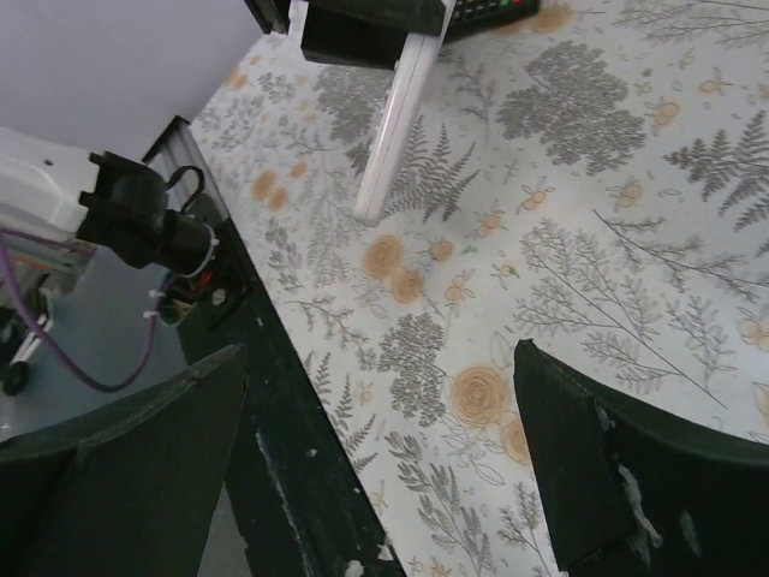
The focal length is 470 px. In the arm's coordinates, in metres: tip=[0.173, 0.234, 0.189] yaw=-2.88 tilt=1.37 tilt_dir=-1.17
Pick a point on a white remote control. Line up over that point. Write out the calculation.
White remote control: pixel (415, 65)
Where the gripper would land: (550, 431)
Gap right in the picture ≈ 0.007 m (measured in the arm's xy plane; from this camera angle, the point appears left of the landing spot)
Gap up in the picture ≈ 0.145 m
Picture right, in the arm's axes = (cos(yaw), sin(yaw)) = (cos(-2.88), sin(-2.88)) = (-0.966, -0.259)
Picture up, in the arm's axes = (-sin(yaw), cos(yaw)) = (0.259, -0.966)
Move = gap right · picture right + gap up · picture up = 0.007 · (-0.966, -0.259) + 0.145 · (0.259, -0.966) = (0.031, -0.142) m
New position = tip + move = (0.173, 0.234) + (0.031, -0.142) = (0.204, 0.092) m
Distance to move = √(0.031² + (-0.142)²) = 0.145 m
Lined up before the move (within 0.02 m)? 0.145 ≥ 0.02, so no
